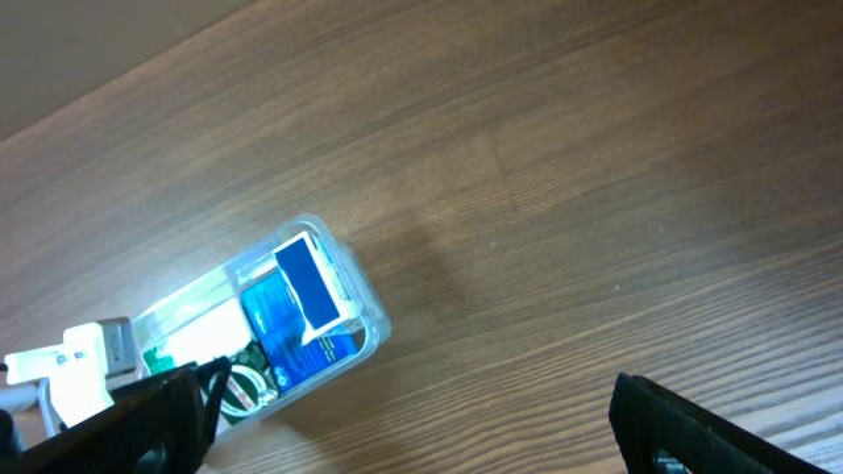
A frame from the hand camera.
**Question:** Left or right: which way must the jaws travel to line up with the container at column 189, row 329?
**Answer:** left

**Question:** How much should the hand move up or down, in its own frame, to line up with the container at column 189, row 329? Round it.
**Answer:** 20 centimeters down

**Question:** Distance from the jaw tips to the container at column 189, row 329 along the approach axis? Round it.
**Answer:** about 28 centimeters

